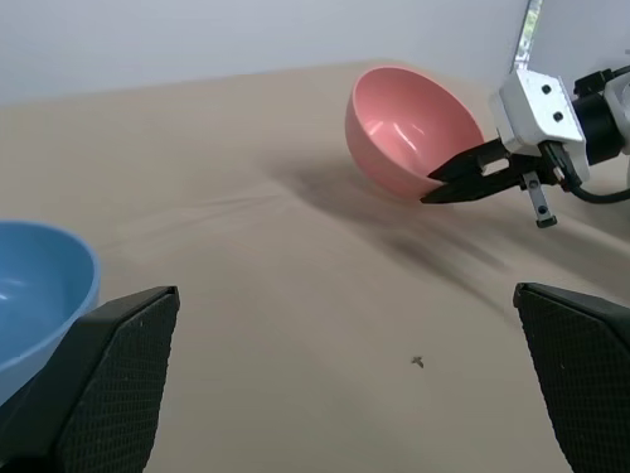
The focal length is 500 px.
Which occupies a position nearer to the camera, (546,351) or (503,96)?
(546,351)

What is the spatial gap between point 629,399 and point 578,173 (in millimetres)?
307

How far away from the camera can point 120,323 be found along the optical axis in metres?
0.07

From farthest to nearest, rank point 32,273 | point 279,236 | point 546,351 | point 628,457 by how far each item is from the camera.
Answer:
1. point 279,236
2. point 32,273
3. point 546,351
4. point 628,457

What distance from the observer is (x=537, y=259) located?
0.38 m

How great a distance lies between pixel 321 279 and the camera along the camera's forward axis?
1.119 ft

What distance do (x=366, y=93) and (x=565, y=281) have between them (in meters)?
0.22

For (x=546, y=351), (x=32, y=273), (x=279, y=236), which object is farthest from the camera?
(x=279, y=236)

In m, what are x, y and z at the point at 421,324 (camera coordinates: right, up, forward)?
(0.065, -0.054, 0.305)

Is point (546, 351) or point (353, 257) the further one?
point (353, 257)

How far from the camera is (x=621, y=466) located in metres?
0.07

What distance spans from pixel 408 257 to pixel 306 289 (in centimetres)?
8.8

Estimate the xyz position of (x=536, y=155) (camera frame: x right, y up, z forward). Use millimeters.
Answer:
(149, 54, 340)

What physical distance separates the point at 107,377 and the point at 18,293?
256 mm

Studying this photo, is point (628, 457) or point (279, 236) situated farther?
point (279, 236)

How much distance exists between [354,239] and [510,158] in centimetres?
12.6

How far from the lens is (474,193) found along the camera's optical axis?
0.38 meters

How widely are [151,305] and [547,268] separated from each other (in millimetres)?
347

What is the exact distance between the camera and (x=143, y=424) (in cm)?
7.9

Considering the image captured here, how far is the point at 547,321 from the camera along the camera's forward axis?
0.09 metres

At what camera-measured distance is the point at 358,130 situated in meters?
0.39

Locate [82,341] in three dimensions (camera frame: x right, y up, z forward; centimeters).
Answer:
(-3.3, -1.5, 6.9)

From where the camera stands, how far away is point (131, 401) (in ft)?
0.24
